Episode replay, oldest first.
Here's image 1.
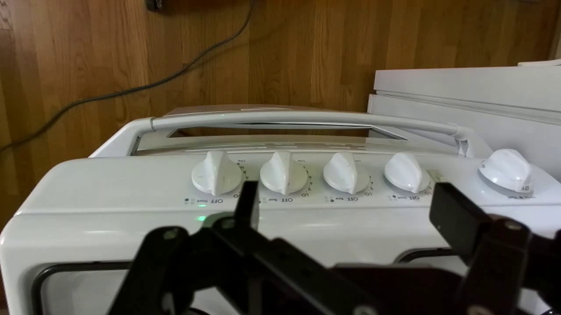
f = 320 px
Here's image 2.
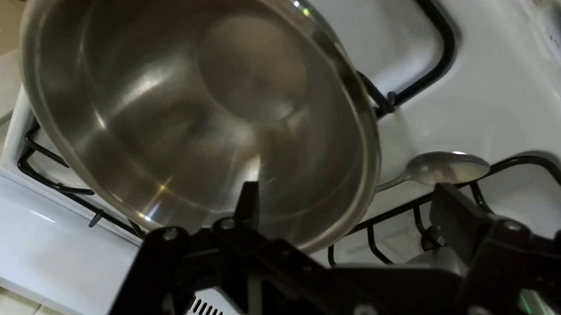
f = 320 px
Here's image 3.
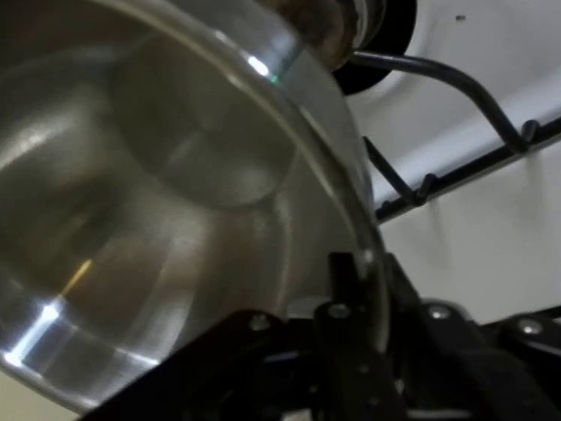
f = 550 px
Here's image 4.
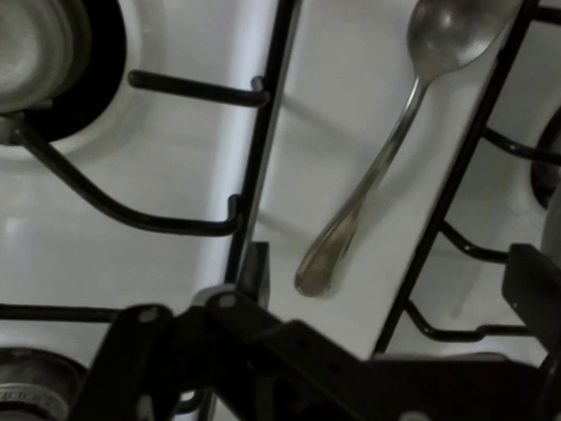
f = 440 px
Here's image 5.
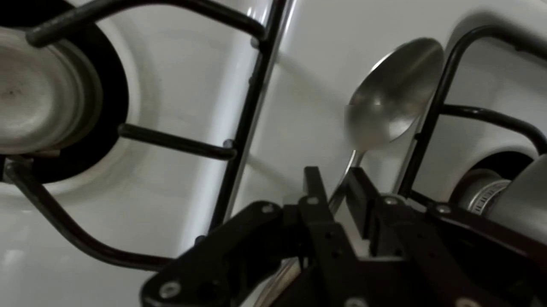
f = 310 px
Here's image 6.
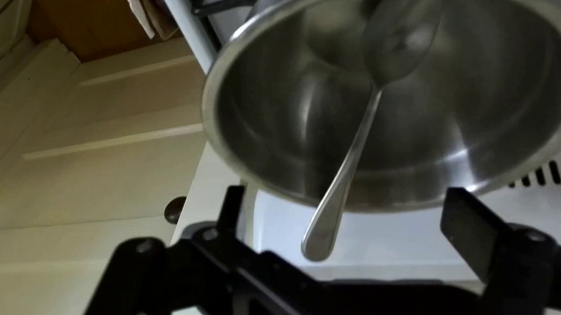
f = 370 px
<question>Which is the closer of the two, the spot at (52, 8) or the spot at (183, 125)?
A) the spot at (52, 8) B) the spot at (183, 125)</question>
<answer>B</answer>
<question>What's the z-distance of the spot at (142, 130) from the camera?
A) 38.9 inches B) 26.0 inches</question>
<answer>A</answer>
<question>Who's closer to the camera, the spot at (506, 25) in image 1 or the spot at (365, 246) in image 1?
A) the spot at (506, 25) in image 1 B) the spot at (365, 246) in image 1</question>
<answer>B</answer>
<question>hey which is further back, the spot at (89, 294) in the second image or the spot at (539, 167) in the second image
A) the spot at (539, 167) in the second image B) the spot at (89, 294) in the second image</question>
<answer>B</answer>
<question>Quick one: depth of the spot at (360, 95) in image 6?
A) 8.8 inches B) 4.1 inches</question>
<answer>A</answer>
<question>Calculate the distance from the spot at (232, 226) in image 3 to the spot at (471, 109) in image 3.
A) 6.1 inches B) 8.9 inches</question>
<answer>A</answer>
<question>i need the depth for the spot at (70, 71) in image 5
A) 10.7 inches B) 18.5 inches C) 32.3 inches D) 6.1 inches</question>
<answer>D</answer>
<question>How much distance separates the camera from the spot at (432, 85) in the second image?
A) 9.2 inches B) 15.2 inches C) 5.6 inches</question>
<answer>A</answer>
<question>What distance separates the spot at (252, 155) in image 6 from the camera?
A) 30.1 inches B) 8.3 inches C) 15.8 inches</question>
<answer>B</answer>
